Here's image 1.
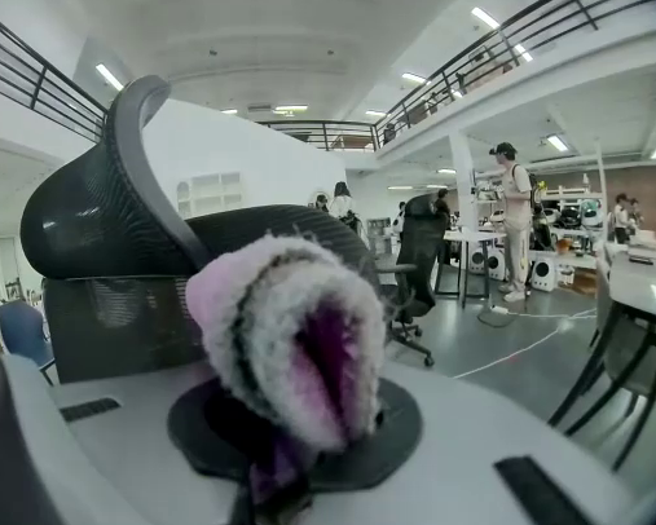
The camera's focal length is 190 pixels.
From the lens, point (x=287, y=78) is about 4.49 m away.
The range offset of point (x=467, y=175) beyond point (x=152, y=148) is 0.78 m.
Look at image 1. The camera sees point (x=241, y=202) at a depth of 2.48 m.
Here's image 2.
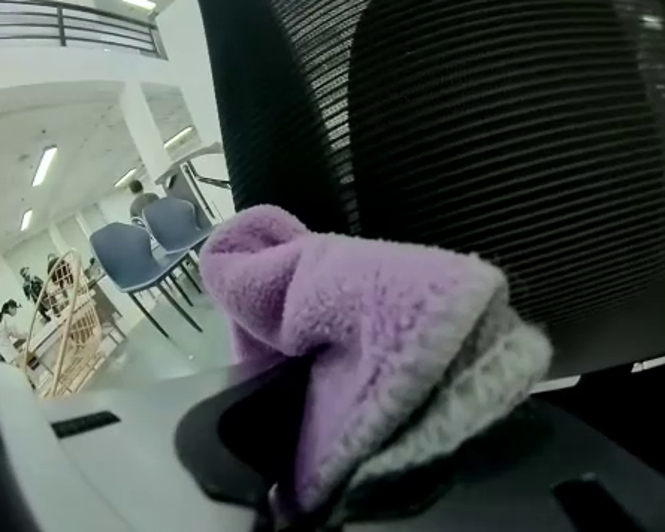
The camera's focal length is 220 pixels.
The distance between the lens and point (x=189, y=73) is 2.10 m.
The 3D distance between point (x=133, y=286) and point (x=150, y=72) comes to 2.80 m.
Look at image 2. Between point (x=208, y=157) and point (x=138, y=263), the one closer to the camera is point (x=138, y=263).
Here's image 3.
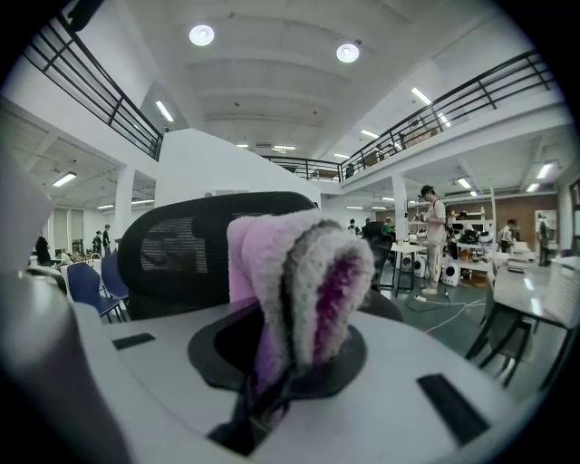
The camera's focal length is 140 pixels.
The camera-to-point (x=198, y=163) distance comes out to 2.52 m.
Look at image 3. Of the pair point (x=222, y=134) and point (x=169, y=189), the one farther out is point (x=222, y=134).
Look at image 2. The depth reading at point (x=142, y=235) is 1.33 m.
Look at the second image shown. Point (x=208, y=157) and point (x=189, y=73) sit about 1.86 m from each other.
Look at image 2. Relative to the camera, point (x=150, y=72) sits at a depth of 1.72 m.
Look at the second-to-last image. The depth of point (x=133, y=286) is 1.05 m.
